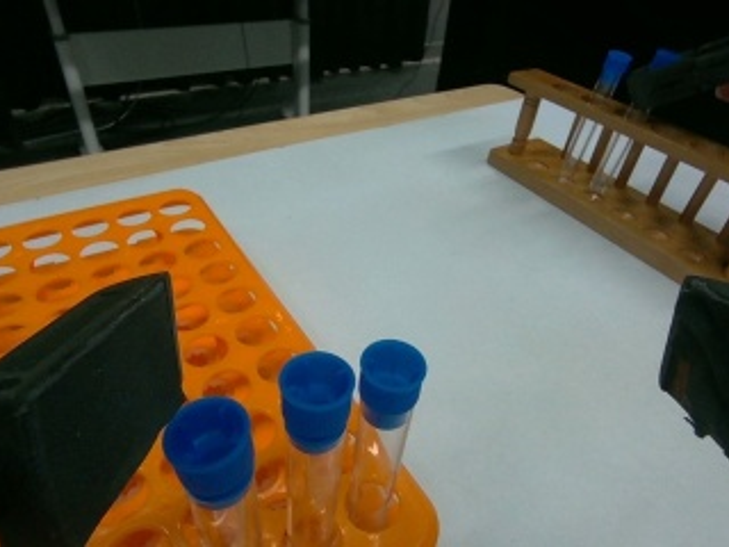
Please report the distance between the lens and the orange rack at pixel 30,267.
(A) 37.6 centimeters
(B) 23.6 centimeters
B
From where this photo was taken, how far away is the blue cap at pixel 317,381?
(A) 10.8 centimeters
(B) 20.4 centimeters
A
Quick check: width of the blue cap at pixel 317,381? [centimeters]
1.4 centimeters
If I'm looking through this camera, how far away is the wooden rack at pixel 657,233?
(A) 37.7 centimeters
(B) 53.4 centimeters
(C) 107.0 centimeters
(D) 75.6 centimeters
A
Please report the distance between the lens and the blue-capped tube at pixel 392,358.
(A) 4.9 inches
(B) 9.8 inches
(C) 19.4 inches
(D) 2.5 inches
A
